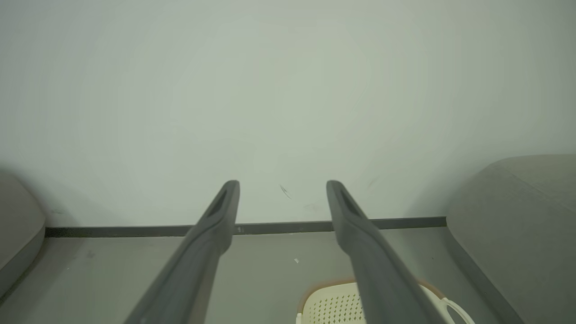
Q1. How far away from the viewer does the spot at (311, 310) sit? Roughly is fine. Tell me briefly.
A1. The spot at (311, 310) sits about 43cm away.

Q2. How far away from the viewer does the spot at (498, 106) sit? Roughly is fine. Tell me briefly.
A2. The spot at (498, 106) sits about 51cm away.

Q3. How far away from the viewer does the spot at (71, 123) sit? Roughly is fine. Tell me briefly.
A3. The spot at (71, 123) sits about 53cm away.

